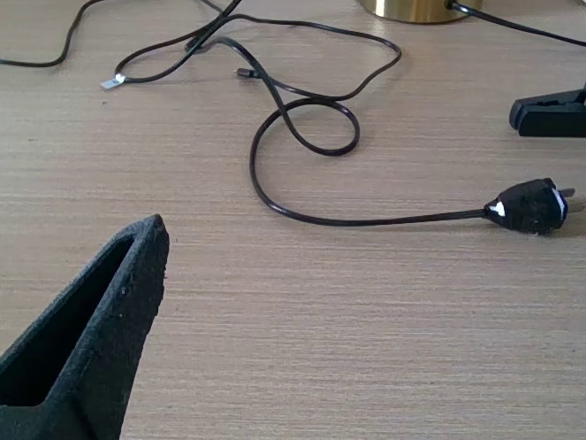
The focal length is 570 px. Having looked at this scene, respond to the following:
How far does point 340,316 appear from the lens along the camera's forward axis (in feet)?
1.06

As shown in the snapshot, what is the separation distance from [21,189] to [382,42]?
336mm

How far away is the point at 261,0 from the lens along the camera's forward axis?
0.61m

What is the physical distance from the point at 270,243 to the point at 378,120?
0.15 metres

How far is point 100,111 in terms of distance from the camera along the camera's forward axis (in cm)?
46.7

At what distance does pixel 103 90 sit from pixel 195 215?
172 millimetres

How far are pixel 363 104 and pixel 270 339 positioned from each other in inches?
9.25

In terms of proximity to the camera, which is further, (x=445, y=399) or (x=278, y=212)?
(x=278, y=212)

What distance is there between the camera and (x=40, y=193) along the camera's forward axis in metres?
0.40

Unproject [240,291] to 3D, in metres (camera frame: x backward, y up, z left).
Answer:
(-0.339, -0.043, 0.030)

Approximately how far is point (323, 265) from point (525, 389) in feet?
0.45

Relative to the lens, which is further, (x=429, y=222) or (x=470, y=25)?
(x=470, y=25)

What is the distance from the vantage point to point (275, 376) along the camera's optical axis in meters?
0.30

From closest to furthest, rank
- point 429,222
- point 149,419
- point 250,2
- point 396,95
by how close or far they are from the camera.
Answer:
1. point 149,419
2. point 429,222
3. point 396,95
4. point 250,2

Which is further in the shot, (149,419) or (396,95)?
(396,95)

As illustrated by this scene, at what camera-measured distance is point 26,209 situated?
0.39 m

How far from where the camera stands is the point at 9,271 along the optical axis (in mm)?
354

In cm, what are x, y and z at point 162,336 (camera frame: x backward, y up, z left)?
(-31.5, -6.4, 7.1)

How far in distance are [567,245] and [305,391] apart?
19.9cm

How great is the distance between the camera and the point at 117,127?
452mm

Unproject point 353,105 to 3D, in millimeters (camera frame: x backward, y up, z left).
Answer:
(-470, 93, -50)

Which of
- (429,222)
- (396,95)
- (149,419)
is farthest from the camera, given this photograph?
(396,95)

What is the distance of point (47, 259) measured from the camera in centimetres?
35.9
